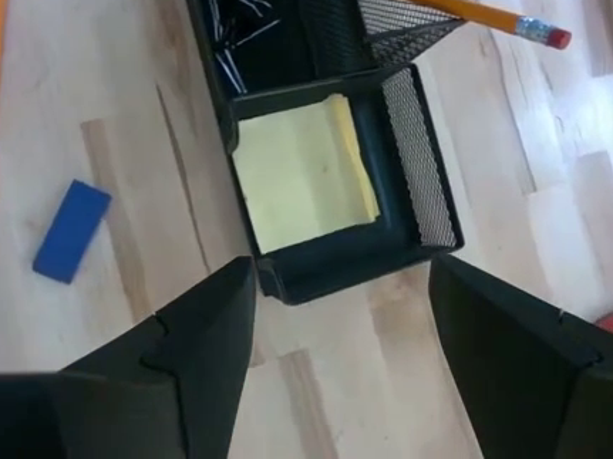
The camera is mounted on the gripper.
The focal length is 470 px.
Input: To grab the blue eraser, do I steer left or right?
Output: left
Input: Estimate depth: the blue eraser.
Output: 0.233 meters
